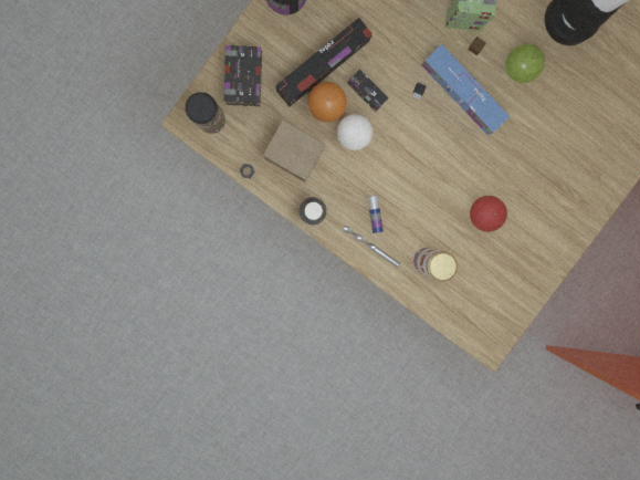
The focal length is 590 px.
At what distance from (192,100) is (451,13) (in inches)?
19.64

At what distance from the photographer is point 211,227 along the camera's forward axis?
5.850ft

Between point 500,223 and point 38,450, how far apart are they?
5.014ft

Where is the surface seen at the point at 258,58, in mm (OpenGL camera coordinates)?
(-112, 330, -1081)

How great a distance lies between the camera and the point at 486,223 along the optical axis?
1.098 meters

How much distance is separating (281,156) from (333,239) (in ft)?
0.648

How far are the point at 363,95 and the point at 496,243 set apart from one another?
388 millimetres

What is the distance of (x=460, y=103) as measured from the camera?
113.0 cm

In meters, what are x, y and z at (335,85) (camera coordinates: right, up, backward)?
(0.028, 0.280, -1.078)

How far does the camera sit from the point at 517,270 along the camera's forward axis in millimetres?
1163

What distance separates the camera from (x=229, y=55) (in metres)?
1.078

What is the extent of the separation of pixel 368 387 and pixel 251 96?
1.068 meters

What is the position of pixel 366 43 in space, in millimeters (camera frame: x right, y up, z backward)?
(88, 372, -1126)

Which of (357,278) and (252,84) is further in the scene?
(357,278)

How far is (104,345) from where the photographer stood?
1.786 metres

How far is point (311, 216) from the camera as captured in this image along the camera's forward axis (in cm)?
102.7

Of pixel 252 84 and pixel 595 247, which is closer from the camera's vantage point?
pixel 252 84

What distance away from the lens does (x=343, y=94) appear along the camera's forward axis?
3.542 feet

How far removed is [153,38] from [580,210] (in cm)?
128.1

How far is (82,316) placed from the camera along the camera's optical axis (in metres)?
1.779
